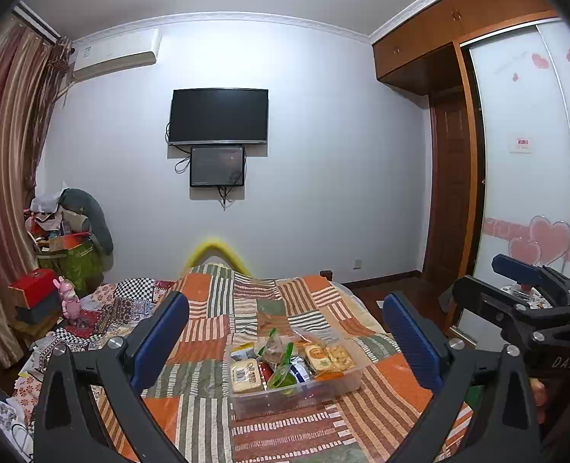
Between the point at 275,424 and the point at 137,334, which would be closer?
the point at 137,334

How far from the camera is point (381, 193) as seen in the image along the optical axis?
2.031 metres

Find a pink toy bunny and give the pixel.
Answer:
(70, 300)

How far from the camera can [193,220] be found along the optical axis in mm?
1675

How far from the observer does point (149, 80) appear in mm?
1346

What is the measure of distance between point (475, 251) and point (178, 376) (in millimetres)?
1568

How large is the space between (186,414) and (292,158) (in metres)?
1.731

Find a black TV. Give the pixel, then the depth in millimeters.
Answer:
(219, 117), 1504 millimeters

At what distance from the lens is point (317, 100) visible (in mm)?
1716

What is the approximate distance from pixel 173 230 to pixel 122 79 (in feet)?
4.522

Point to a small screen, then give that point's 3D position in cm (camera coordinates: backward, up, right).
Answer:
(217, 166), at (-157.1, 45.6, -48.1)

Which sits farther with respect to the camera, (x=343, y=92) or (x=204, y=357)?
(x=343, y=92)

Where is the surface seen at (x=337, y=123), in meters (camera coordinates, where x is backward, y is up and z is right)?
(-1.796, 0.910, 0.438)

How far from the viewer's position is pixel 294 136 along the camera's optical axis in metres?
1.736

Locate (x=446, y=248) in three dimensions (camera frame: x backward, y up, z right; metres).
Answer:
(-1.886, -0.178, 1.567)

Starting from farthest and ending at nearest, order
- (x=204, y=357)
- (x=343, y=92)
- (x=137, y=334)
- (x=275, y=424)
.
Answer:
(x=343, y=92), (x=204, y=357), (x=275, y=424), (x=137, y=334)

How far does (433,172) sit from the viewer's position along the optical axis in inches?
79.93

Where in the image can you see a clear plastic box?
(294, 380)

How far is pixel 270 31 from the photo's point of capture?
148.5 cm

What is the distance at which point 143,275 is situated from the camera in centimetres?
163.8

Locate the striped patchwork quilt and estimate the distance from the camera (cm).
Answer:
(248, 308), 81.2 cm

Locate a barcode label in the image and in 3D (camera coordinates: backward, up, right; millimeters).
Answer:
(241, 374), at (-364, -259, -79)

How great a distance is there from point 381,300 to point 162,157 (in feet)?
7.071
